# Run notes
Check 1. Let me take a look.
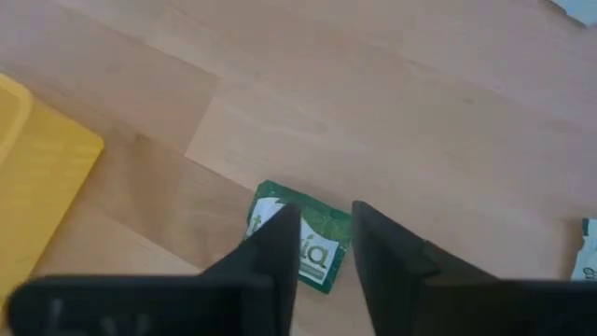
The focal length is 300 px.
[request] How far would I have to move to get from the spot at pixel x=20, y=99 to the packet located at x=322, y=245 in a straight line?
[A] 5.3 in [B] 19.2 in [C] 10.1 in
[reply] A
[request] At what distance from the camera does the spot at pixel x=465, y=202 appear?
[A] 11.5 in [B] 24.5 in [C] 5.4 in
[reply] C
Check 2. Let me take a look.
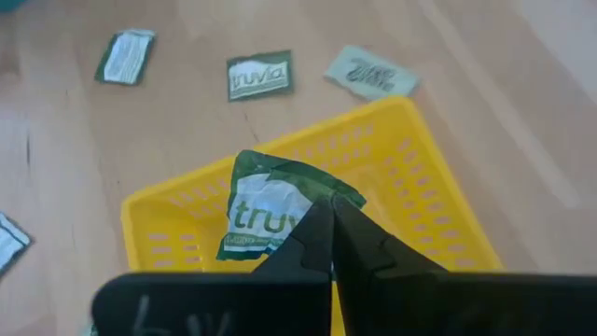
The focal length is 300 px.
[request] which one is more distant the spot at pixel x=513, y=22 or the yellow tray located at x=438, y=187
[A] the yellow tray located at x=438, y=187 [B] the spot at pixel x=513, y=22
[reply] B
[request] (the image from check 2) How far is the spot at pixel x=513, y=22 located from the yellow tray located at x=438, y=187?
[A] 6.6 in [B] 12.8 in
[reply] A
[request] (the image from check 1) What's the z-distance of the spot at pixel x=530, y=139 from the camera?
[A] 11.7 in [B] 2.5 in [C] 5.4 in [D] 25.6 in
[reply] C
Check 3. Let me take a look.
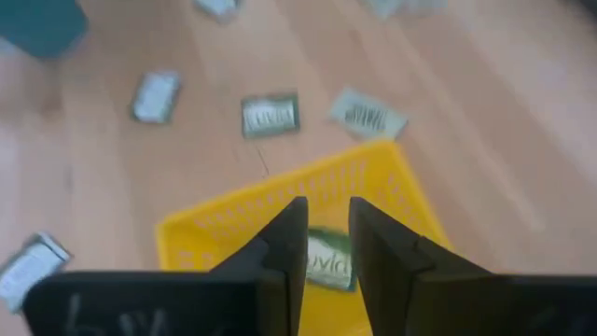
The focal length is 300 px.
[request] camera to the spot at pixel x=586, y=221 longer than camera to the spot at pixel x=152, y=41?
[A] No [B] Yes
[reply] A
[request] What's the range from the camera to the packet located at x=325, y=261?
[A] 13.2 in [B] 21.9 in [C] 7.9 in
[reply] C
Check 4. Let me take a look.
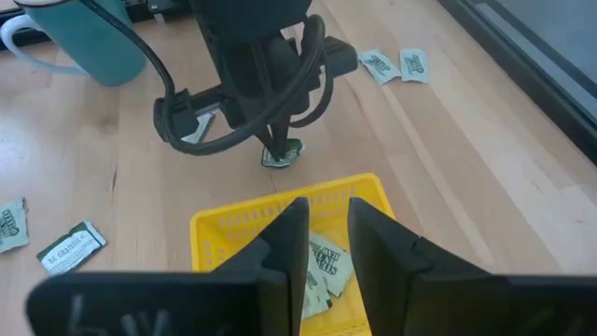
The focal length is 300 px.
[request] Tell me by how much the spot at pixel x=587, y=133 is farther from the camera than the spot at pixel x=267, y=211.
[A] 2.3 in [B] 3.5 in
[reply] A
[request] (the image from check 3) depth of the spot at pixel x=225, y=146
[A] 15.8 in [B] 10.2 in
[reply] B
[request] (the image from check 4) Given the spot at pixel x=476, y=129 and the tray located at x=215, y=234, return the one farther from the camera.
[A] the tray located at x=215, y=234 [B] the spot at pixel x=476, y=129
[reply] B
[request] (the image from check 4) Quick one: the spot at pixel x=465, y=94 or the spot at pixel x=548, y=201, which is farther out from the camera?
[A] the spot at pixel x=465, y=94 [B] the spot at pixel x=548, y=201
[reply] A
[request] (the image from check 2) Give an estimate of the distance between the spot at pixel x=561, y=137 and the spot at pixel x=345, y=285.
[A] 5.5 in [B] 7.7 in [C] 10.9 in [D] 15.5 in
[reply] B
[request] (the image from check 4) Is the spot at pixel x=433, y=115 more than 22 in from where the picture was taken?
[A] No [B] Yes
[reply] A
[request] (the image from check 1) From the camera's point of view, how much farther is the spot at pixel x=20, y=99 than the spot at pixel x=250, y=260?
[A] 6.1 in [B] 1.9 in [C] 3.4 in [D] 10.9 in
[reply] B
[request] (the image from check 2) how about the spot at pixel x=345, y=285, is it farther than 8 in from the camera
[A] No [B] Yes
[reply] A
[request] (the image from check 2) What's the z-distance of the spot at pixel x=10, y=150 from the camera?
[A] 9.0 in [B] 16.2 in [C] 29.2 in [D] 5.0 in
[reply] A
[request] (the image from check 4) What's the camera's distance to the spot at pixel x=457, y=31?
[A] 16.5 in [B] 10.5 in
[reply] A
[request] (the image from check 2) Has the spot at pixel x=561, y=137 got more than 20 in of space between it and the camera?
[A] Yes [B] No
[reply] B
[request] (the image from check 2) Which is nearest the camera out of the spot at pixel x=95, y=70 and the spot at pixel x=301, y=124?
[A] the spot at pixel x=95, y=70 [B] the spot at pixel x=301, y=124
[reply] B
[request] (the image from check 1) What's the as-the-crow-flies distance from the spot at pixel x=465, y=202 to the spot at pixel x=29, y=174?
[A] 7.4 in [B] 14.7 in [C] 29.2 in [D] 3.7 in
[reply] A
